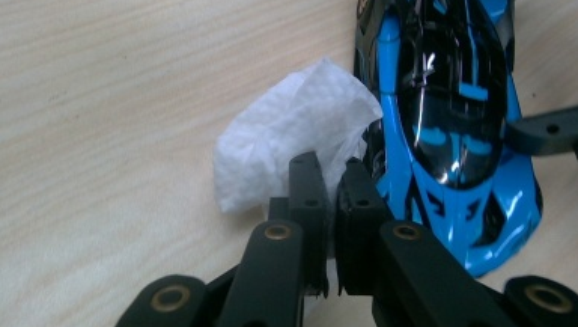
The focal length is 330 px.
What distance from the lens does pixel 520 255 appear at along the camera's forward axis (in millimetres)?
136

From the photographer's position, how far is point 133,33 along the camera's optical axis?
13.5cm

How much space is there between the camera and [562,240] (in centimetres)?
14.2

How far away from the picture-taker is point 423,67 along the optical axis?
117mm

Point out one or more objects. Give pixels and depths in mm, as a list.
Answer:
- crumpled white wipe [289, 140]: 89 mm

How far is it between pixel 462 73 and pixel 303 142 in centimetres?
6.8

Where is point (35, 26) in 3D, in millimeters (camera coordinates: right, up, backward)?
(-100, 54, -128)

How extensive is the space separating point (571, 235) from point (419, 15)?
0.388ft

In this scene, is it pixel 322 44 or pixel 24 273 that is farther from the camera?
pixel 322 44

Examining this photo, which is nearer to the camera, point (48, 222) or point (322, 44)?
point (48, 222)

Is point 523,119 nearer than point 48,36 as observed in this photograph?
Yes

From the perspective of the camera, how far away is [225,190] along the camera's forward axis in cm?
9.6

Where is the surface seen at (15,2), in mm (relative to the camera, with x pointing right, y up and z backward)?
(-109, 64, -130)

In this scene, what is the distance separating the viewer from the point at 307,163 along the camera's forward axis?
8.6cm

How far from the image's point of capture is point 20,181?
0.110 metres

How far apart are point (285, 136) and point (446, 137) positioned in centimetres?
5.9

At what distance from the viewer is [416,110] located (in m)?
0.113

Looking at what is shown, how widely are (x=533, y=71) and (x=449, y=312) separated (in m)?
0.179
